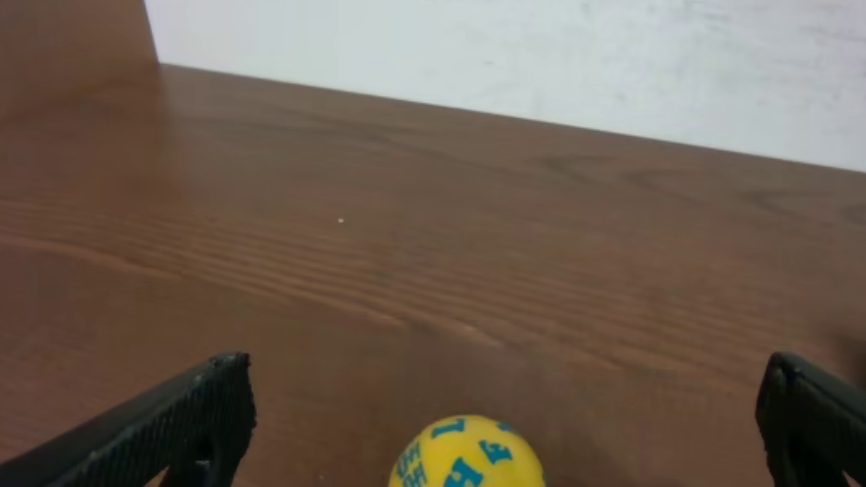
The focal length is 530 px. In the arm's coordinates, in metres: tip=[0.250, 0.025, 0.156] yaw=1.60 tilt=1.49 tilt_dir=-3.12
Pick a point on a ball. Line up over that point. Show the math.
Ball: pixel (468, 451)
Going straight down, the gripper lands: below the image
Error right in the image ≈ 0.000 m
Error up in the image ≈ 0.054 m
Image right, in the arm's axes = (cos(yaw), sin(yaw)) = (cos(1.60), sin(1.60)) = (-0.029, 1.000)
Image up, in the arm's axes = (-sin(yaw), cos(yaw)) = (-1.000, -0.029)
Move = error right × image right + error up × image up = 0.000 × (-0.029, 1.000) + 0.054 × (-1.000, -0.029) = (-0.054, -0.002) m
Target = tip + move = (0.250, 0.025) + (-0.054, -0.002) = (0.196, 0.023) m
Distance to move = √((-0.054)² + (-0.002)²) = 0.054 m
Lined up before moving (within 0.02 m)? 0.054 ≥ 0.02, so no
